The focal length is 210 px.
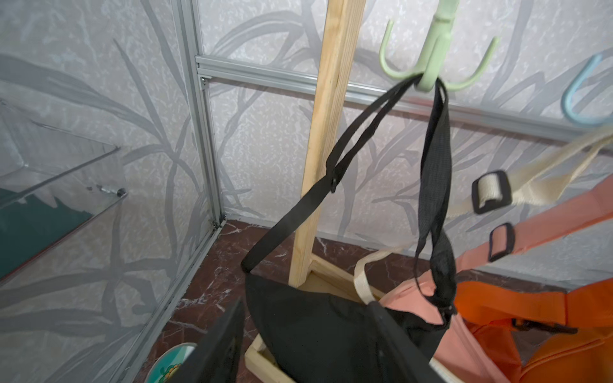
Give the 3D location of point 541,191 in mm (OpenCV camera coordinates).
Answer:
(176, 0, 160)

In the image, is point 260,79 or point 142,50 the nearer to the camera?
point 142,50

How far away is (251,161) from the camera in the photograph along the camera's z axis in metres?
0.572

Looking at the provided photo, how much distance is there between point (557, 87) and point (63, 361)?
91.6 centimetres

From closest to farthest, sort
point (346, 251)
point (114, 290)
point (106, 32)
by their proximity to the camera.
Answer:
1. point (106, 32)
2. point (114, 290)
3. point (346, 251)

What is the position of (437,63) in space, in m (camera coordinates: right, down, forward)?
(0.090, -0.081, 0.145)

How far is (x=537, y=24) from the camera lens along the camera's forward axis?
1.174ft

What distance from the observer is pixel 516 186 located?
0.546 ft

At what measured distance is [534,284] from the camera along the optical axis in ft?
1.997

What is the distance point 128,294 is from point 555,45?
864 millimetres

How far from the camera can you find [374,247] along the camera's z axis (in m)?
0.651

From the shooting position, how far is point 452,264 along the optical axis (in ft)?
0.698

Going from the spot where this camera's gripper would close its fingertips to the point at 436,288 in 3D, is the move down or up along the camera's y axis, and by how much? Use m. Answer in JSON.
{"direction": "down", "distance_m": 0.048}

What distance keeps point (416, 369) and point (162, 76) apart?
50.0 centimetres

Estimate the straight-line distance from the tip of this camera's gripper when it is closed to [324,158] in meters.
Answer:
0.175

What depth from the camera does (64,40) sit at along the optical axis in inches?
9.62

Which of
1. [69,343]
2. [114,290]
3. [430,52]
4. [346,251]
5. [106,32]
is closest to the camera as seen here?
[430,52]

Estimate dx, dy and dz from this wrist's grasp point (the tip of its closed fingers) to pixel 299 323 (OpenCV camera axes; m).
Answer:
(-0.009, 0.162, 0.273)

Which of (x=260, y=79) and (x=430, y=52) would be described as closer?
(x=430, y=52)

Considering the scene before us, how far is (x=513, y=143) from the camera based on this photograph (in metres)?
0.465

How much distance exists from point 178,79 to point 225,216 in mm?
373

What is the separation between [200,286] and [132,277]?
12.8cm

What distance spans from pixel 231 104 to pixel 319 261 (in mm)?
399

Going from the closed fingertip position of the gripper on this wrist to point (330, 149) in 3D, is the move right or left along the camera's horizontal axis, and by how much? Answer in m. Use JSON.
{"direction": "right", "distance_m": 0.031}

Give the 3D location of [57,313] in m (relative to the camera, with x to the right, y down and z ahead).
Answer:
(-0.330, 0.153, 0.286)

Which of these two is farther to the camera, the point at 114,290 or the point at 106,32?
the point at 114,290

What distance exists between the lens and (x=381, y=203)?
593mm
